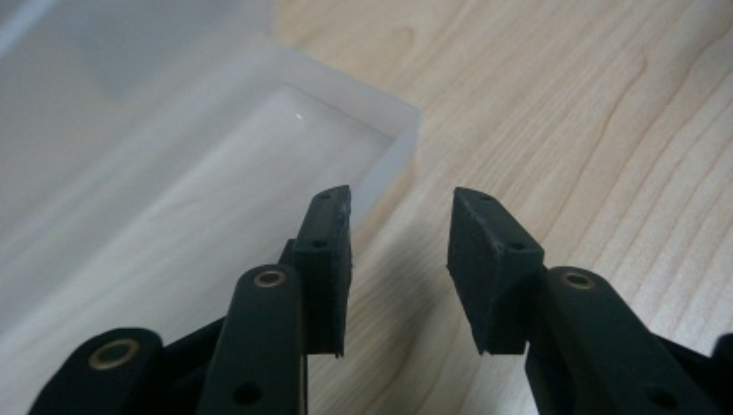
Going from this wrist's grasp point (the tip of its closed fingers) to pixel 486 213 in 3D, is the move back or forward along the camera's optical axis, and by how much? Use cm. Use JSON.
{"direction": "back", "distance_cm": 2.7}

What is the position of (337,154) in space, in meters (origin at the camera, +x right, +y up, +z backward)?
(-0.011, 0.021, -0.146)

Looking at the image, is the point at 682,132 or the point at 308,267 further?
the point at 682,132

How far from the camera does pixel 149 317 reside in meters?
0.12

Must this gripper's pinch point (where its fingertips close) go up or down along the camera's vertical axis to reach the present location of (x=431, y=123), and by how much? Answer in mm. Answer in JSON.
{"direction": "up", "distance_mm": 41}

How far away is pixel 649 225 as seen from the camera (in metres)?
0.12

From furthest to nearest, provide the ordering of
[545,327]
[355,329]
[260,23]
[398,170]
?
[260,23]
[398,170]
[355,329]
[545,327]

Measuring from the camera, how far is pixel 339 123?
153 millimetres

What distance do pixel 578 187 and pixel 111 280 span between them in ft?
0.54

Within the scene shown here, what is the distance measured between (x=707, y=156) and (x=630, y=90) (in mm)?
38

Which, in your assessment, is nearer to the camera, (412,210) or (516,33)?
(412,210)

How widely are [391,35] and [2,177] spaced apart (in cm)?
15.5

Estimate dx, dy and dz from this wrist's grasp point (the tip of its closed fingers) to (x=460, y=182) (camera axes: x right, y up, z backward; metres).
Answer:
(0.025, 0.017, -0.023)

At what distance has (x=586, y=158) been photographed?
5.46 inches

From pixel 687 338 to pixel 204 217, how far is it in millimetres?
157

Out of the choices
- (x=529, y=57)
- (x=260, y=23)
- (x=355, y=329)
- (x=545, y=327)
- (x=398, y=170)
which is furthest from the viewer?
(x=260, y=23)

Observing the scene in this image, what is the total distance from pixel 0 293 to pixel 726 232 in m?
0.24

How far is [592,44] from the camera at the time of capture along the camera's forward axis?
0.17 m

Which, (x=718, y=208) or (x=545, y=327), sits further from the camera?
(x=718, y=208)

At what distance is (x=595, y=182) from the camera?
133 millimetres

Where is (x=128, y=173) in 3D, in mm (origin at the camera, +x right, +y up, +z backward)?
(-93, 13, -146)

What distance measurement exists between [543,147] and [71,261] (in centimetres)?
17.4

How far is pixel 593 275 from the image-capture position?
0.07 m

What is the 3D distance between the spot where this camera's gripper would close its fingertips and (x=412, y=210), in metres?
0.02

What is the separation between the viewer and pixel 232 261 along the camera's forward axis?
0.13 meters

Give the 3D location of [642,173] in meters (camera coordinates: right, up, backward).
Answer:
(0.099, 0.012, -0.134)

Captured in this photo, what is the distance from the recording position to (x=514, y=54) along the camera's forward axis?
0.17 meters
